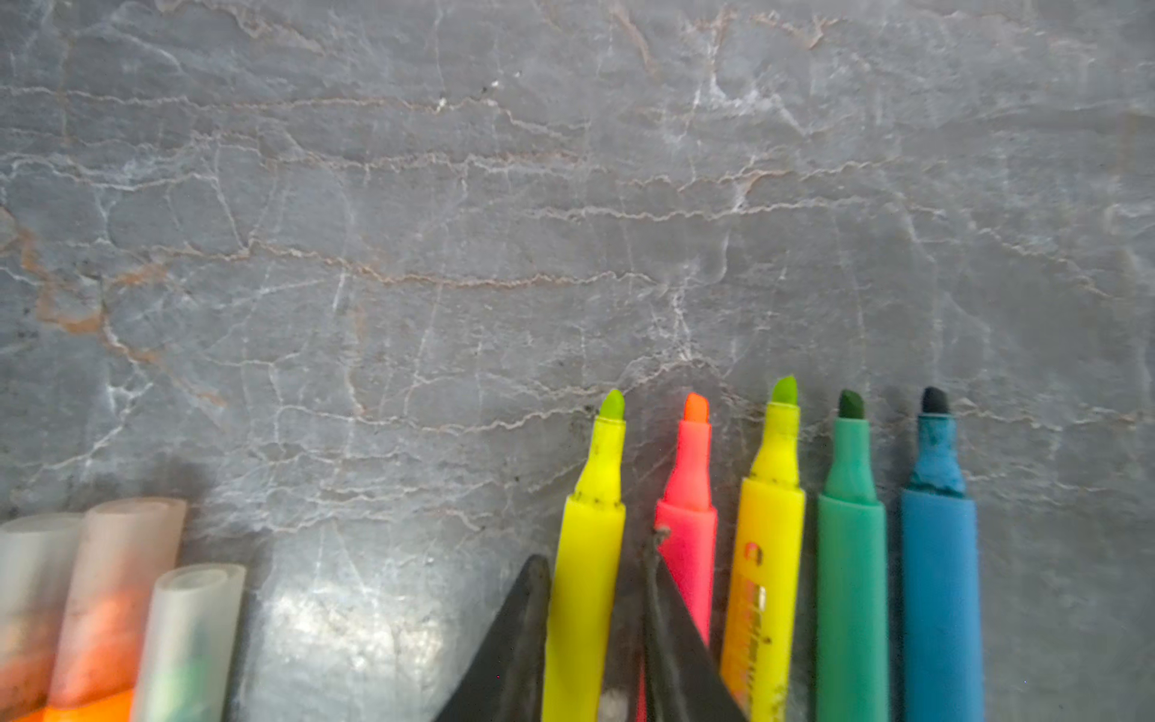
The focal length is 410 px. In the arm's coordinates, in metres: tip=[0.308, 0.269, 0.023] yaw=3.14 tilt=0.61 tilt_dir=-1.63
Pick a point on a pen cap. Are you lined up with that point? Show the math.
Pen cap: at (194, 610)
Spot straight below the gripper: (587, 579)
Offset right in the image ≈ -0.083 m
Offset up in the image ≈ -0.003 m
Image right, in the arm's axes = (cos(yaw), sin(yaw)) = (cos(3.14), sin(3.14)) = (-1.000, 0.002)
Image up, in the arm's axes = (-sin(yaw), cos(yaw)) = (-0.002, -1.000)
Move = offset right × image right + offset up × image up = -0.083 × (-1.000, 0.002) + (-0.003) × (-0.002, -1.000) = (0.083, 0.003) m
Goal = tip + move = (0.308, 0.269) + (0.083, 0.003) = (0.391, 0.272) m
Length of the move = √(0.083² + 0.003²) = 0.083 m
Lined up (within 0.02 m)? 0.083 ≥ 0.02, so no
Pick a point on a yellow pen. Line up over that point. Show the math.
Yellow pen: at (772, 507)
Spot straight below the gripper: (587, 579)
Offset right in the image ≈ 0.045 m
Offset up in the image ≈ 0.014 m
Image right, in the arm's axes = (cos(yaw), sin(yaw)) = (cos(3.14), sin(3.14)) = (-1.000, 0.002)
Image up, in the arm's axes = (-sin(yaw), cos(yaw)) = (-0.002, -1.000)
Move = offset right × image right + offset up × image up = 0.045 × (-1.000, 0.002) + 0.014 × (-0.002, -1.000) = (-0.045, -0.014) m
Goal = tip + move = (0.308, 0.269) + (-0.045, -0.014) = (0.263, 0.255) m
Length of the move = √((-0.045)² + (-0.014)²) = 0.047 m
Lined up before the move (within 0.02 m)? 0.047 ≥ 0.02, so no
